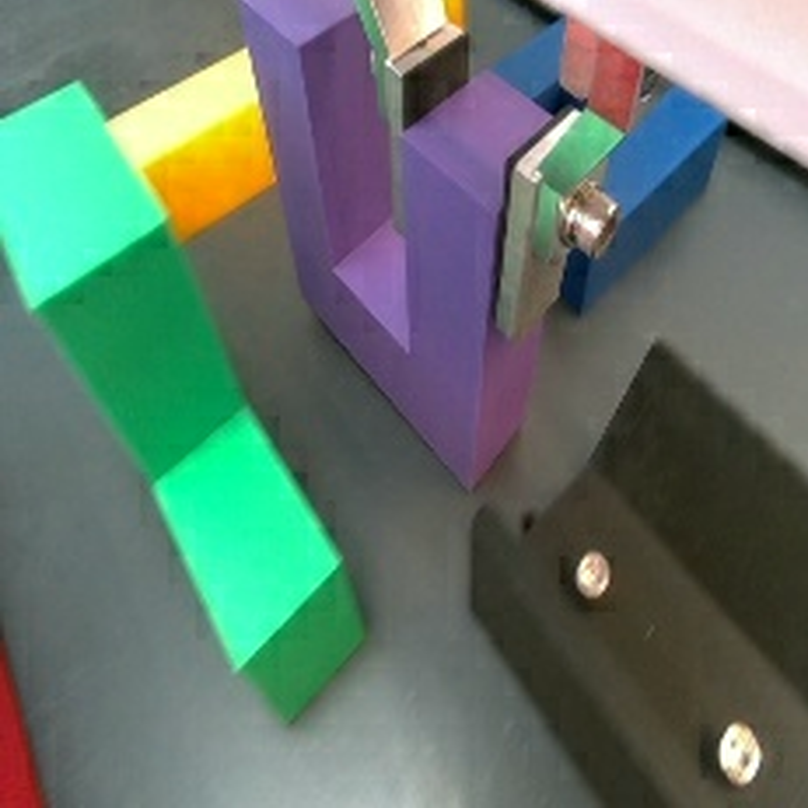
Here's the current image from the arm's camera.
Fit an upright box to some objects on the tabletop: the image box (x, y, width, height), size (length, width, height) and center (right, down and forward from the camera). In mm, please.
1. green block: [154, 409, 210, 312]; [51, 31, 45]; [-40, 35, 168] mm

